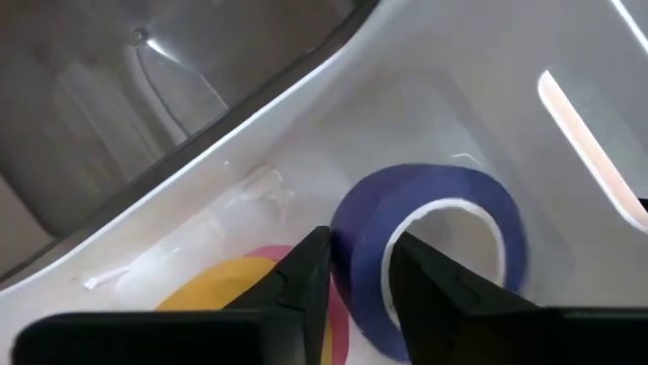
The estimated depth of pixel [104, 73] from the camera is 14.4 cm.
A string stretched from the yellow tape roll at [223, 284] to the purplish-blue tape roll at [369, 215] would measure 4.8 cm.
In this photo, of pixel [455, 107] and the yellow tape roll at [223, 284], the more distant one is pixel [455, 107].
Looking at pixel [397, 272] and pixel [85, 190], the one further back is pixel [85, 190].
